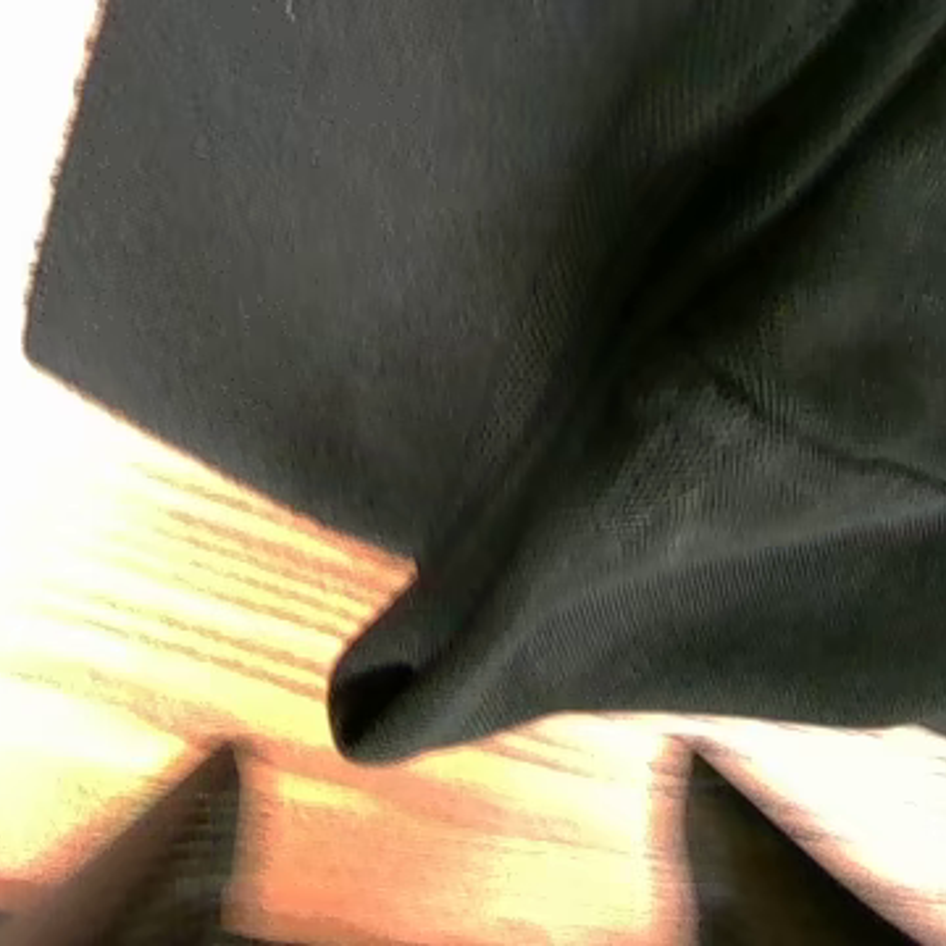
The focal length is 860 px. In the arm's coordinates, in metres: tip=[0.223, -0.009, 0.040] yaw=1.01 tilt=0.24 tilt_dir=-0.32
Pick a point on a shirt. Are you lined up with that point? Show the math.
Shirt: pixel (676, 314)
Going straight down, the gripper lands at: (441, 465)
Gap right in the image ~ 0.033 m
Gap up in the image ~ 0.029 m
Image right, in the arm's axes = (cos(yaw), sin(yaw)) = (cos(1.01), sin(1.01)) = (0.532, 0.847)
Image up, in the arm's axes = (-sin(yaw), cos(yaw)) = (-0.847, 0.532)
Move = gap right * image right + gap up * image up = 0.033 * (0.532, 0.847) + 0.029 * (-0.847, 0.532) = (-0.007, 0.043) m
Goal = tip + move = (0.223, -0.009) + (-0.007, 0.043) = (0.216, 0.034) m
Distance to move = sqrt((-0.007)**2 + 0.043**2) = 0.044 m
Lined up (within 0.02 m)? 0.044 >= 0.02, so no
